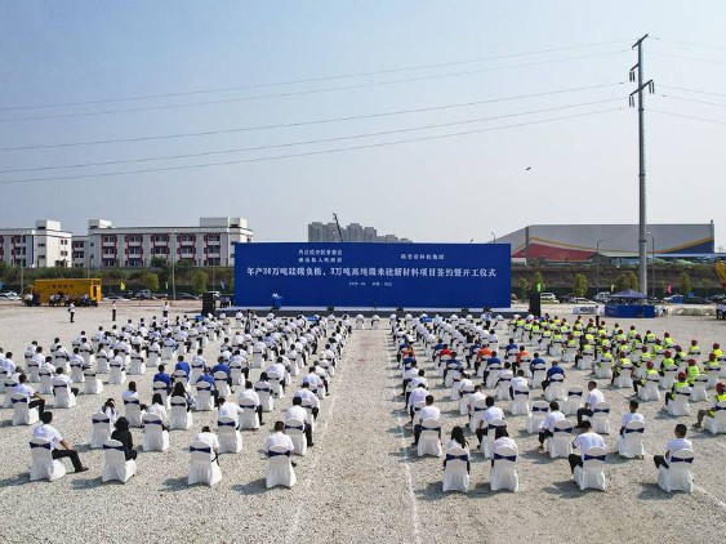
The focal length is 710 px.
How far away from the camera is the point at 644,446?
13.5 meters

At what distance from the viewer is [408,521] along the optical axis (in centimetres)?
948

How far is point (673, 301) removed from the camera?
7059cm

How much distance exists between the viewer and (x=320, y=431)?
14803mm

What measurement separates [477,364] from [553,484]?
11.4 meters

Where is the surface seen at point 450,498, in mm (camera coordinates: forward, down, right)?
(10469, 3327, 1288)

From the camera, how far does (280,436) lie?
11014mm

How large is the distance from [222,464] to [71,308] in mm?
32779

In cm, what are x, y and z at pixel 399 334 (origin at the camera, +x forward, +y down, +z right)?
(2816, 248, 143)

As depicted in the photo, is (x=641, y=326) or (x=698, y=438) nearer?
(x=698, y=438)

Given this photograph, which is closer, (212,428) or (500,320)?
(212,428)

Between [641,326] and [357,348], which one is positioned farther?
[641,326]

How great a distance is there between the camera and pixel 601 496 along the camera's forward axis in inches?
415

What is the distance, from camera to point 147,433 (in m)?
13.1

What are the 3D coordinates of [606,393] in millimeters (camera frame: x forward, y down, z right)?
(19584, 3351, 6696)

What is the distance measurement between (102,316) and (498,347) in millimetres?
30023

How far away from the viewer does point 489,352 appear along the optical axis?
2272 centimetres

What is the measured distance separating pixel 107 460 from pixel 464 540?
18.8 ft

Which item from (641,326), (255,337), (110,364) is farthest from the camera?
(641,326)

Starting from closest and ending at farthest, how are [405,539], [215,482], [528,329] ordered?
1. [405,539]
2. [215,482]
3. [528,329]

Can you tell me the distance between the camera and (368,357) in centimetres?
2709

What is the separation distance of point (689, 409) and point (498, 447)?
8476 millimetres

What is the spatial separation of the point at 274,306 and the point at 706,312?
32.4 metres
